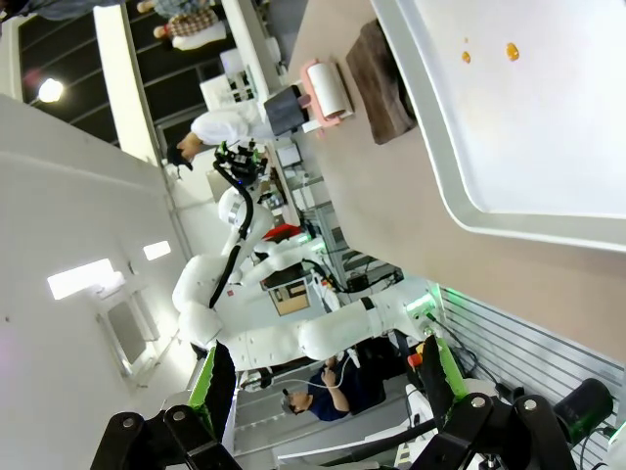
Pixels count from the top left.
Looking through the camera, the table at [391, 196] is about 63.9 centimetres away.
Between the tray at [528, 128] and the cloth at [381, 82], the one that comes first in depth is the tray.
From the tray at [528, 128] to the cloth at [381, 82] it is 24.8 centimetres.
